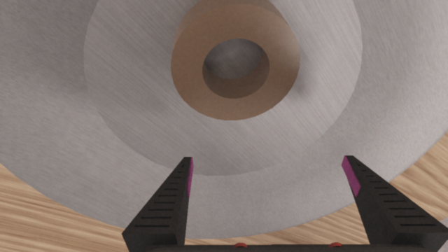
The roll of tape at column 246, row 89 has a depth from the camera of 146 millimetres.
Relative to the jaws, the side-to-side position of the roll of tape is 12 millimetres left.
